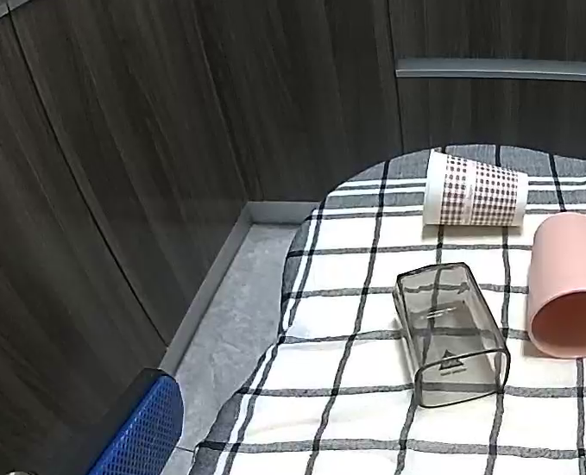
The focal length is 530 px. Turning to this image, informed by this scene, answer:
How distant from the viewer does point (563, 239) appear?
0.371 meters

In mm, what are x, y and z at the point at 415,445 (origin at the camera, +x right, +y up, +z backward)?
(80, -144, -339)

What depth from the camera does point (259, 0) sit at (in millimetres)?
946

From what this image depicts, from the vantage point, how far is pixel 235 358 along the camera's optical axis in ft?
3.485

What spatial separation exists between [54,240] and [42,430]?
0.894 ft

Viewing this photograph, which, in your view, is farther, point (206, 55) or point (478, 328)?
point (206, 55)

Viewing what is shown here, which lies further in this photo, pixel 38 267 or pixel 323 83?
pixel 323 83

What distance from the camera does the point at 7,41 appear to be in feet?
1.918

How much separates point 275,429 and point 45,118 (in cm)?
54.0

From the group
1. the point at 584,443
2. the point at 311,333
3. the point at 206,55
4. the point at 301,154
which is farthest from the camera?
the point at 301,154

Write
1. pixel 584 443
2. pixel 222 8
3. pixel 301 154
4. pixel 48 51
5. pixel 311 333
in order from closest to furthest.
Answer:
pixel 584 443
pixel 311 333
pixel 48 51
pixel 222 8
pixel 301 154

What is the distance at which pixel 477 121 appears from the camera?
3.180 ft

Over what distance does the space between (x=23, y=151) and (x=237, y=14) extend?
20.75 inches

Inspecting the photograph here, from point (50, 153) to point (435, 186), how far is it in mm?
533

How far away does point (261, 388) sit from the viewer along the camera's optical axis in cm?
40.7

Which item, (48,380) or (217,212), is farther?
(217,212)

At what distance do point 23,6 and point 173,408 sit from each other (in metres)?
0.686

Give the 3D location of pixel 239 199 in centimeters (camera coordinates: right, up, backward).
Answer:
(-12.9, 8.9, -126.4)

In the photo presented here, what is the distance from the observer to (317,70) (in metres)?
1.009

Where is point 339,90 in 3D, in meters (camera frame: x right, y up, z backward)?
(0.087, 0.291, -1.027)

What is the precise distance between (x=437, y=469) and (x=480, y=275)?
188 mm

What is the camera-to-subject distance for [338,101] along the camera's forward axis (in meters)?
1.040

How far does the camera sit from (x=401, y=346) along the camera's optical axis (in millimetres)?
408
